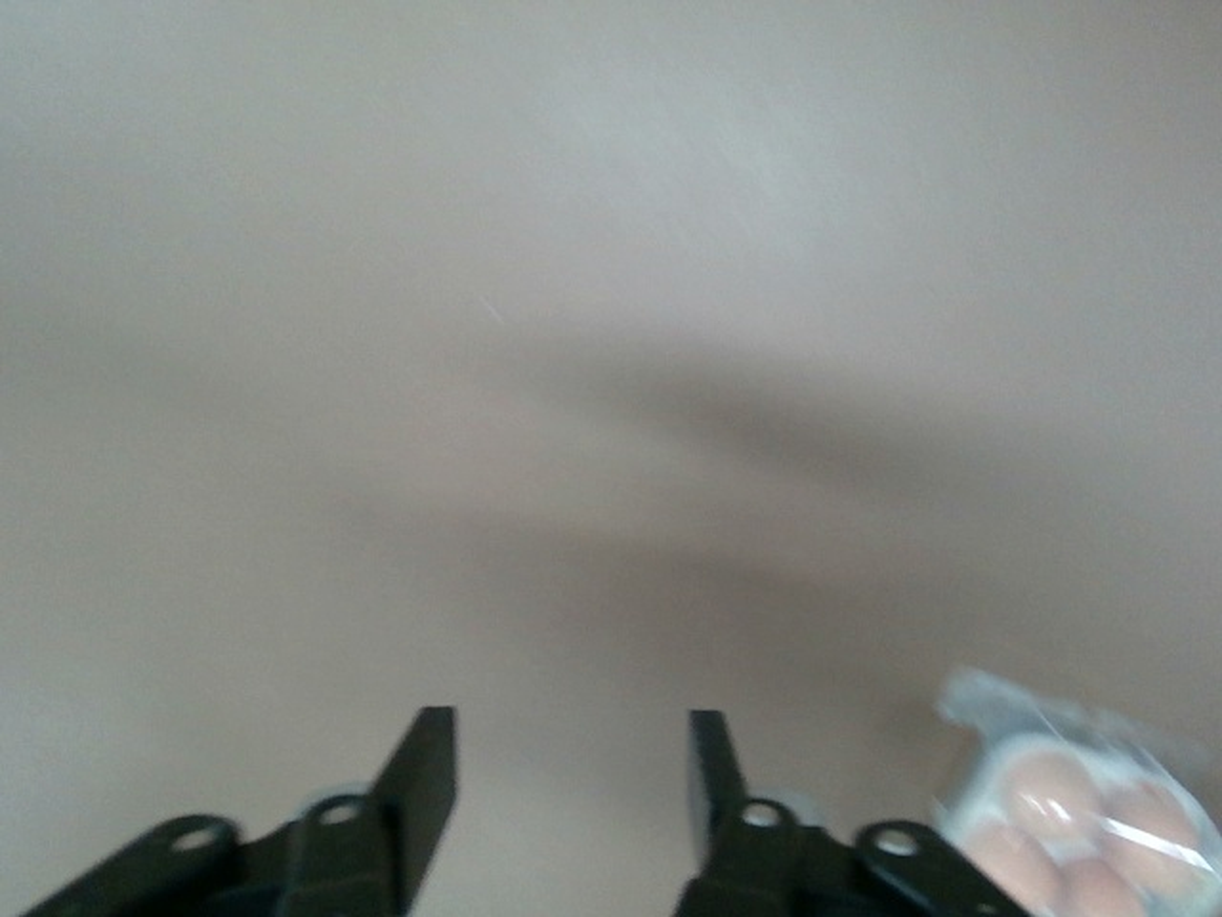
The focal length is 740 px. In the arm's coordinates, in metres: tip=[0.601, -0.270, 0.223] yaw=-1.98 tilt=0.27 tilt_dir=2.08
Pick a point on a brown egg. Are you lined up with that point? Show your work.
Brown egg: at (1051, 791)
Spot straight below the gripper: (670, 452)
Gap right in the image ≈ 0.195 m
Gap up in the image ≈ -0.160 m
Image right, in the arm's axes = (cos(yaw), sin(yaw)) = (cos(-1.98), sin(-1.98)) = (-0.398, -0.917)
Image up, in the arm's axes = (-sin(yaw), cos(yaw)) = (0.917, -0.398)
Move = gap right × image right + gap up × image up = 0.195 × (-0.398, -0.917) + (-0.160) × (0.917, -0.398) = (-0.224, -0.115) m
New position = tip + move = (0.601, -0.270) + (-0.224, -0.115) = (0.377, -0.385) m
Distance to move = √((-0.224)² + (-0.115)²) = 0.252 m
Lined up (within 0.02 m)? 0.252 ≥ 0.02, so no
